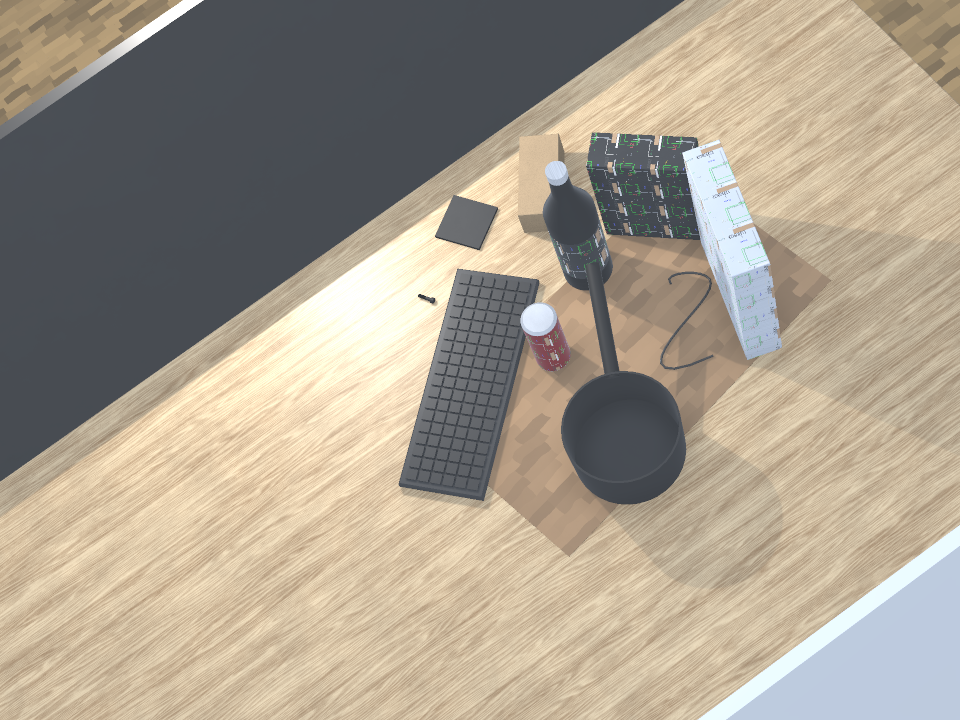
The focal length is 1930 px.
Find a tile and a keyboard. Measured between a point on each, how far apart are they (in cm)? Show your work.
Tile: pixel (466, 222), depth ≈ 300.1 cm
Keyboard: pixel (469, 385), depth ≈ 287.3 cm
Gap across the image ≈ 25.2 cm
Depth gap = 300.1 − 287.3 = 12.8 cm
Straight-line distance = √(gap across the image² + depth gap²) = √(25.2² + 12.8²) = 28.3 cm
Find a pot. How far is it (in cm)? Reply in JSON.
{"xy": [622, 423], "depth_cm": 281.2}
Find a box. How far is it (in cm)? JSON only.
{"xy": [733, 249], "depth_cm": 258.9}
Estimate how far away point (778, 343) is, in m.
2.797
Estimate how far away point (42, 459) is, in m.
2.987
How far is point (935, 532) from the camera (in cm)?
265.9
